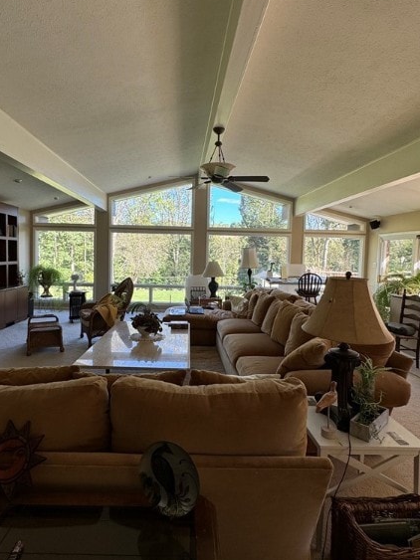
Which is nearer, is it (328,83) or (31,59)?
(31,59)

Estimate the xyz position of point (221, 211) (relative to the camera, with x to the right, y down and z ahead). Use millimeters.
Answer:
(257, -1644, 8353)

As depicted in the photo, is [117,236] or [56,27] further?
[117,236]

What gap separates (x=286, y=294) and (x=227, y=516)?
12.3 ft

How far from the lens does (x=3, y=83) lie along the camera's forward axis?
2.65 metres

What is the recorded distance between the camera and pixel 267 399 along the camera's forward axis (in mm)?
1416

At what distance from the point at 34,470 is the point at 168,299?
284 inches

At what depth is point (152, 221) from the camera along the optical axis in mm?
8304

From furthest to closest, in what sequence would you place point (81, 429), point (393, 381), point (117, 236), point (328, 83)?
point (117, 236), point (328, 83), point (393, 381), point (81, 429)

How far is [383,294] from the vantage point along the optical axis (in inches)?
239

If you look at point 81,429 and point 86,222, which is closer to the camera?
point 81,429

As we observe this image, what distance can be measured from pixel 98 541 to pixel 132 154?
5.36 metres

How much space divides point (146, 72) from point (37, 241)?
6.36 m

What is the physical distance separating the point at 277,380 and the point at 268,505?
47 centimetres

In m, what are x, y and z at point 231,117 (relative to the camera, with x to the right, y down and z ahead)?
(0.26, -2.06, 4.41)

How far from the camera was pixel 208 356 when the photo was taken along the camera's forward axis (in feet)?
16.3

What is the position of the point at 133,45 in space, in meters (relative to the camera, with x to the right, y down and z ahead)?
(-0.59, -1.80, 2.62)

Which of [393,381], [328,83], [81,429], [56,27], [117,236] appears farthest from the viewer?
[117,236]

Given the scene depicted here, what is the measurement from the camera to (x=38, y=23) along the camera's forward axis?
82.4 inches

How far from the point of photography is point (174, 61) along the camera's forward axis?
3.06 m

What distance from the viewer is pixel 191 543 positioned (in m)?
1.07

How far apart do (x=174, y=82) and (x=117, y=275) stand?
18.1 feet

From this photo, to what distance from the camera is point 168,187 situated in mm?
8253
